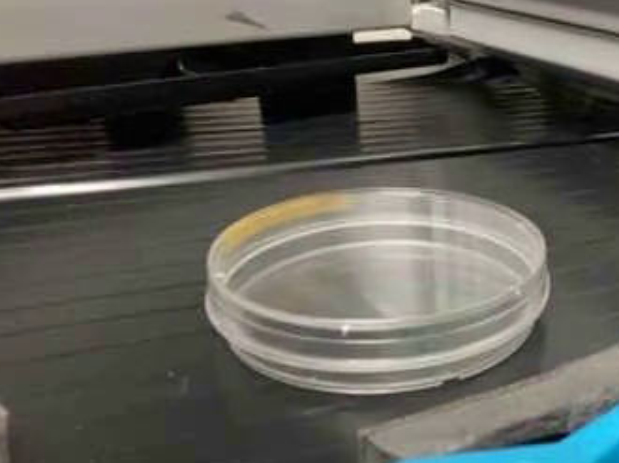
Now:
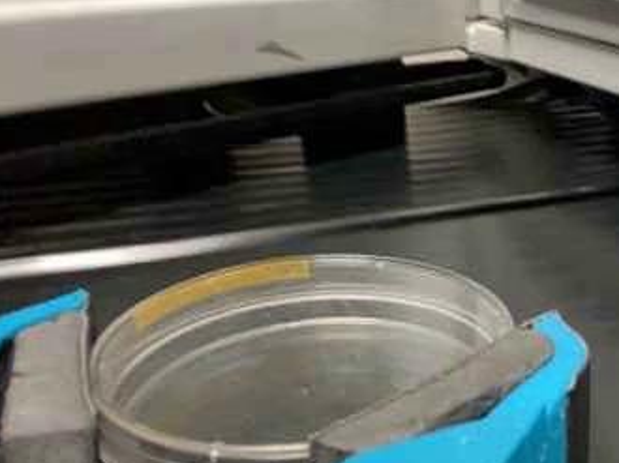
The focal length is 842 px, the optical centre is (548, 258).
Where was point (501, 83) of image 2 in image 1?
[442, 61]
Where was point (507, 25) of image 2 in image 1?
[448, 4]
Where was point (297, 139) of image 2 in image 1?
[255, 101]
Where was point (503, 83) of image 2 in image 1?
[444, 62]
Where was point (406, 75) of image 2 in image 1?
[354, 50]
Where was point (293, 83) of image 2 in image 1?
[256, 50]
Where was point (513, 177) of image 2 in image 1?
[453, 133]
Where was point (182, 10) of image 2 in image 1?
out of view
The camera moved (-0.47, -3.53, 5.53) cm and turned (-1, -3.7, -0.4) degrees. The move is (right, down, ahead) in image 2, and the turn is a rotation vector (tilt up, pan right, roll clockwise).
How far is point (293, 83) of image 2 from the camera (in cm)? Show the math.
In image 1: (256, 50)
Lens distortion: small
Without the rotation = (256, 50) rotated by (1, 3.7, 0.4) degrees = (316, 37)
Disparity in y = 37 − 83 = -46 px
Pixels from centre = 37 − 258 = -221 px
Depth = (focal length × move down − pixels from centre × move ahead) ÷ disparity = (842 × (-3.53) − (-221) × 5.53) ÷ (-46) = (-2972.26 − (-1222.13)) ÷ (-46) = -1750.13 ÷ (-46) = 38.0 cm
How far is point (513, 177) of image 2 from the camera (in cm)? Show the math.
In image 1: (453, 133)
Lens distortion: small
Without the rotation = (453, 133) rotated by (1, 3.7, 0.4) degrees = (508, 118)
Disparity in y = 118 − 177 = -59 px
Pixels from centre = 118 − 258 = -140 px
Depth = (focal length × move down − pixels from centre × move ahead) ÷ disparity = (842 × (-3.53) − (-140) × 5.53) ÷ (-59) = (-2972.26 − (-774.2)) ÷ (-59) = -2198.06 ÷ (-59) = 37.3 cm
